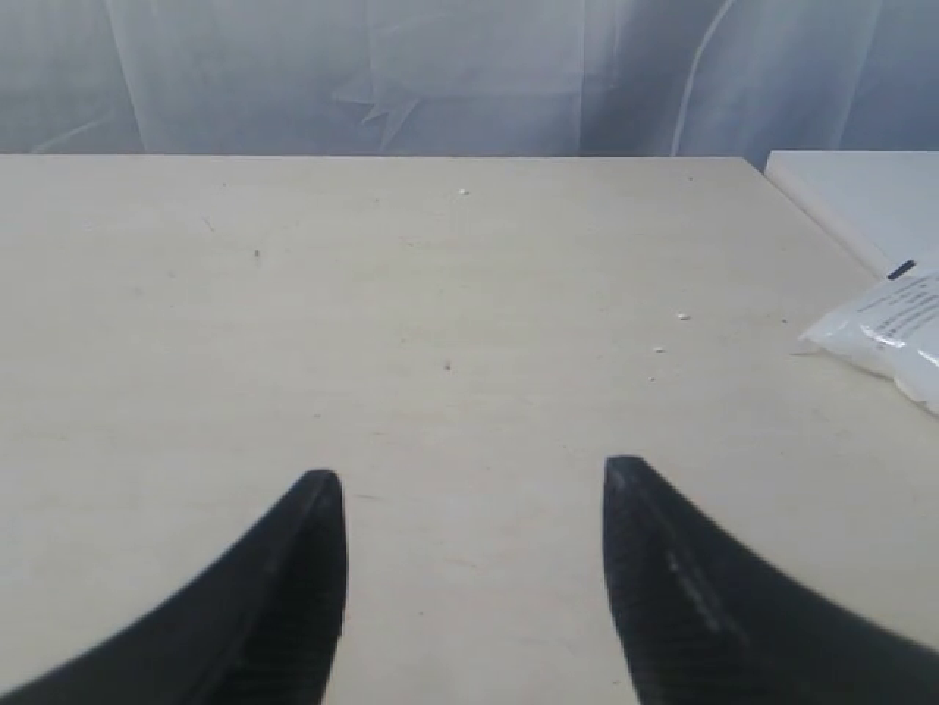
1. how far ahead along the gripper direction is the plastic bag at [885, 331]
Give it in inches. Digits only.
9.9
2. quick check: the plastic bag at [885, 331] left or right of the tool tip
right
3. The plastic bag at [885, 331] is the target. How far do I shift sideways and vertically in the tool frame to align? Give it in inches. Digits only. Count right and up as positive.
(8.6, -2.5)
